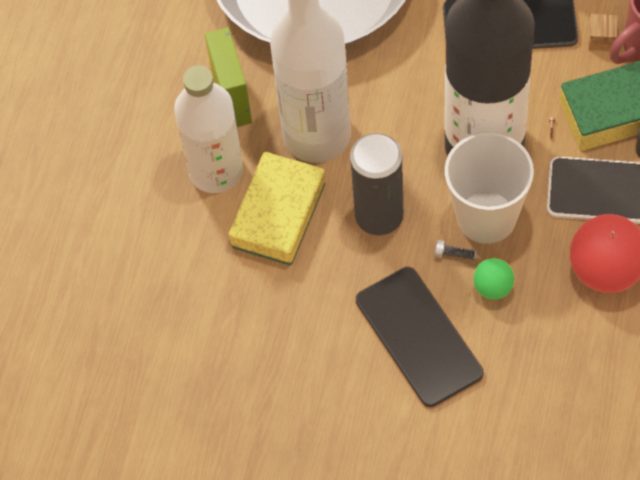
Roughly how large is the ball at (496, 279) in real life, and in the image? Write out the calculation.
True span ≈ 4.1 cm
Edges: (473, 279), (513, 279)
Span in pixels = 513 - 473 = 40 px
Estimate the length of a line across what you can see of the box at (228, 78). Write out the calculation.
True span ≈ 11.0 cm
Edges: (214, 31), (243, 125)
Span in pixels = √((243 - 214)² + (125 - 31)²) = 98 px
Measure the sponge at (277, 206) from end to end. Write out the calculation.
True span ≈ 11.2 cm
Edges: (257, 255), (296, 161)
Span in pixels = √((296 - 257)² + (255 - 161)²) = 102 px
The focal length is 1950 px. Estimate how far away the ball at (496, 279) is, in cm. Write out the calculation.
Depth = focal length · true span / span in pixels = 1950 · 4.1 / 40 = 199.9 cm
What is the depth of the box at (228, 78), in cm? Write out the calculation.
Depth = focal length · true span / span in pixels = 1950 · 11.0 / 98 = 218.9 cm
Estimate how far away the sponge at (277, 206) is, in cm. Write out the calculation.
Depth = focal length · true span / span in pixels = 1950 · 11.2 / 102 = 214.1 cm
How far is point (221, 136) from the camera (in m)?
2.032
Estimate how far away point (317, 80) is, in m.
1.992
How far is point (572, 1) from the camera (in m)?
2.211
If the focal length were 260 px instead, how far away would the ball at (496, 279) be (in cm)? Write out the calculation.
Depth = focal length · true span / span in pixels = 260 · 4.1 / 40 = 26.6 cm
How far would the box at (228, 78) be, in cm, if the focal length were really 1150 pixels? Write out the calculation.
Depth = focal length · true span / span in pixels = 1150 · 11.0 / 98 = 129.1 cm
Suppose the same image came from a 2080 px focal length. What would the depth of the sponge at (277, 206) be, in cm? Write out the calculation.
Depth = focal length · true span / span in pixels = 2080 · 11.2 / 102 = 228.4 cm
